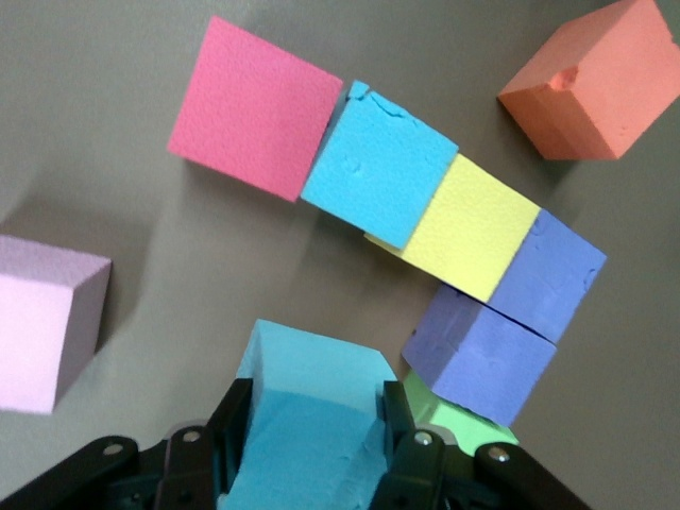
The surface at (449, 216) closer than the light blue block at (308, 425)?
no
Which is nearer to the camera, would you say: the surface at (451, 177) or the surface at (282, 236)?
surface at (451, 177)
Quick one: depth of the surface at (565, 404) (inches)? Leave out the unit.
13.4
